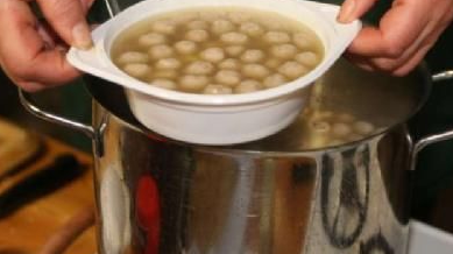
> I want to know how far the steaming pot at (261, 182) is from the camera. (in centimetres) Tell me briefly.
83 centimeters.
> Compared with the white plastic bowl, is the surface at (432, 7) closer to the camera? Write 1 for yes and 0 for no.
0
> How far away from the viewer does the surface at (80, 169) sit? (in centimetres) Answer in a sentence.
The camera is 115 centimeters from the surface at (80, 169).
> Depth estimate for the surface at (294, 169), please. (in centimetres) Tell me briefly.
83 centimeters or so.
